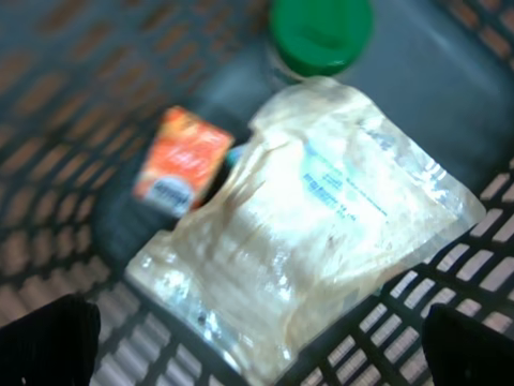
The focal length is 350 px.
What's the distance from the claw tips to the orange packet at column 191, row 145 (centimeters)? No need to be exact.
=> 20 centimeters
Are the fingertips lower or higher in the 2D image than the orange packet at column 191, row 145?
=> lower
